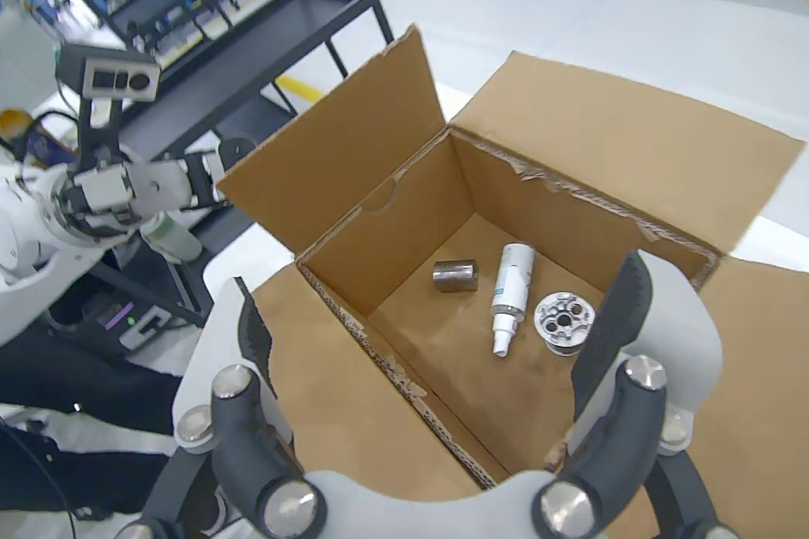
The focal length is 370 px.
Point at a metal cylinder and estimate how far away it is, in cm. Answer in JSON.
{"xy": [452, 275], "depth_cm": 46.0}
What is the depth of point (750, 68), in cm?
135.6
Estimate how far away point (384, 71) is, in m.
0.362
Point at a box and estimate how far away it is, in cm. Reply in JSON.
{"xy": [575, 163], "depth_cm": 33.8}
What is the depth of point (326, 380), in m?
0.290
